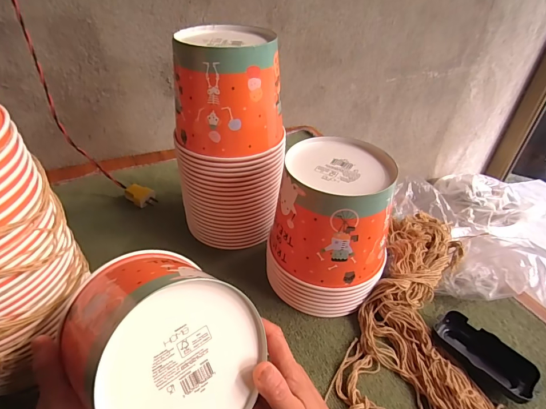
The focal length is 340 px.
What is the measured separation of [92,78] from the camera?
2.125 feet

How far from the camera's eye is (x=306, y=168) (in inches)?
15.53

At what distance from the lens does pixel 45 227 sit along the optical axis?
32.4cm

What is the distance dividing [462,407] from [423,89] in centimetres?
94.2

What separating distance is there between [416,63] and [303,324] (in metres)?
0.873

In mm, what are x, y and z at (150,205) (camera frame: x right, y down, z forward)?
(-223, 1, 609)

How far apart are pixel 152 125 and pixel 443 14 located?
2.741 feet

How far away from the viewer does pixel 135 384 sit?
0.234m

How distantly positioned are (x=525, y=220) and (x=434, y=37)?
2.180ft

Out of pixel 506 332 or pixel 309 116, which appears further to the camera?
pixel 309 116

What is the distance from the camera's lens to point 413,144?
1198 millimetres

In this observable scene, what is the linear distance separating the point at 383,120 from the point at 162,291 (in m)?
0.972

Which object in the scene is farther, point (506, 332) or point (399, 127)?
point (399, 127)

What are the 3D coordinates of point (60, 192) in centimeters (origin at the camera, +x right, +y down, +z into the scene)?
(-39.1, -2.2, 61.7)

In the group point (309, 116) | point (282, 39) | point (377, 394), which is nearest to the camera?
point (377, 394)

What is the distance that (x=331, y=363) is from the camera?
399mm

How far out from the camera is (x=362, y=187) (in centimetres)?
36.8

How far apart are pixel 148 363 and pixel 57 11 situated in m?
0.617

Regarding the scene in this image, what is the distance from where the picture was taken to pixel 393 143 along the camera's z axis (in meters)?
1.151

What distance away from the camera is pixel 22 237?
0.295 metres

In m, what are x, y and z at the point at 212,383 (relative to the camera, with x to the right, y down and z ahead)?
(-0.048, 0.143, 0.268)

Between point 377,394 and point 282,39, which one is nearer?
point 377,394

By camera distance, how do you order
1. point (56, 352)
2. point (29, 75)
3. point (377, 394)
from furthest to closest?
point (29, 75)
point (377, 394)
point (56, 352)
